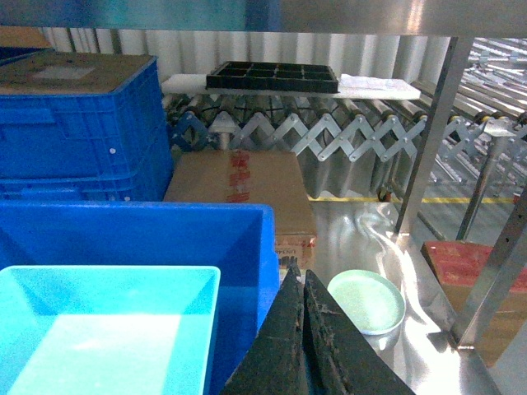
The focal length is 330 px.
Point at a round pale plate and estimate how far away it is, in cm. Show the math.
Location: (372, 302)
Opposite edges: (348, 270), (393, 329)
Apparent span = √((393 - 348)² + (329 - 270)²) = 74 px
Real span ≈ 17.8 cm
Depth = focal length · real span / apparent span = 330 · 17.8 / 74 = 79.4 cm
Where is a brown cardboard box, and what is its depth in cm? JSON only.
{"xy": [266, 177], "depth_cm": 94.3}
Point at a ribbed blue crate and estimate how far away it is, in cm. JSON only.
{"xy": [55, 136], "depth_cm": 59.1}
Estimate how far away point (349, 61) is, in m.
1.494
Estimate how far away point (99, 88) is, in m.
0.631
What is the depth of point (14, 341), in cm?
49.0
